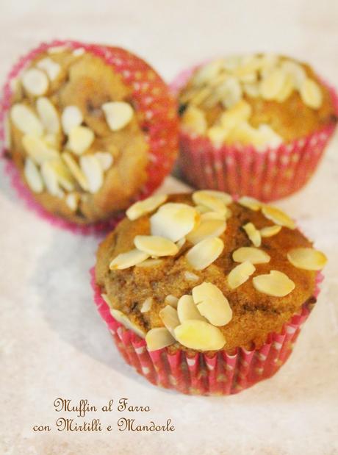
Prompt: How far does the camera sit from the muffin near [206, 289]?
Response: 0.270 m.

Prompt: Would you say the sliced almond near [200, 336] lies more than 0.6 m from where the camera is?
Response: No.

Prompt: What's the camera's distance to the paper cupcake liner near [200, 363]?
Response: 0.275 m.

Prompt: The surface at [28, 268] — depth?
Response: 0.346 m.

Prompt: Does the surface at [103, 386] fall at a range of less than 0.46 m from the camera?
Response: Yes.

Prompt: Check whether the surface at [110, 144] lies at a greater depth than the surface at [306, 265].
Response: Yes.

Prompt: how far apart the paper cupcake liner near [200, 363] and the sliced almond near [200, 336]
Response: 0.016 m.

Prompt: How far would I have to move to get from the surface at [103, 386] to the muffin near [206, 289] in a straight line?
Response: 0.058 m.

